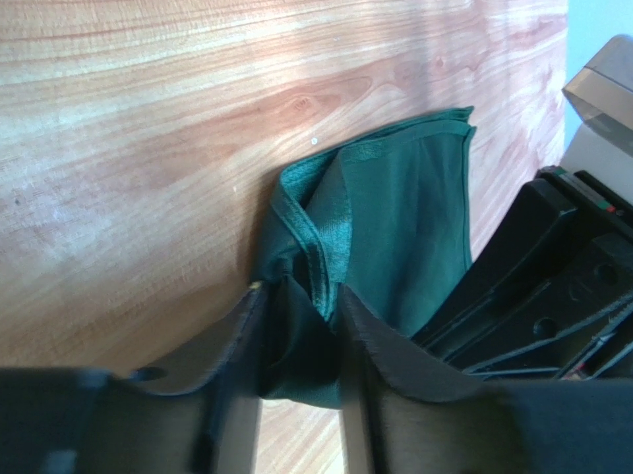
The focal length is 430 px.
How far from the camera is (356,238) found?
200mm

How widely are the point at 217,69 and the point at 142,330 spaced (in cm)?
8.2

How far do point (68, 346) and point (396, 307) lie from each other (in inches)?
6.66

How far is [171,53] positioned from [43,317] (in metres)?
0.078

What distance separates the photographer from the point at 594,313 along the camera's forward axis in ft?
0.533

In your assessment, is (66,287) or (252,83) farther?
(252,83)

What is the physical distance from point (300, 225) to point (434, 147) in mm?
142

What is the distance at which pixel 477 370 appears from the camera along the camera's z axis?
19.0 centimetres

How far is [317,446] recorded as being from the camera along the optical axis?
0.196 m

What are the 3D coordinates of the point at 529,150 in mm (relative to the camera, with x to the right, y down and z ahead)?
(224, -91, 455)

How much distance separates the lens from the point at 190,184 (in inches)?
5.06

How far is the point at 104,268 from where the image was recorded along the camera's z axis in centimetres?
11.0

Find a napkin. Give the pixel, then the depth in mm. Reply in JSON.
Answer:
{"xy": [400, 228], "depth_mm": 235}

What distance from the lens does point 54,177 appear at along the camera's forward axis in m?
0.098

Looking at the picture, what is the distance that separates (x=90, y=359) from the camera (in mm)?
109

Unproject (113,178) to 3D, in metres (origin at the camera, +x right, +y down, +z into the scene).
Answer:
(-0.053, -0.015, 0.110)

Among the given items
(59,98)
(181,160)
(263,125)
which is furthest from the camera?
(263,125)

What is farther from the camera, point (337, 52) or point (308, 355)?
point (337, 52)
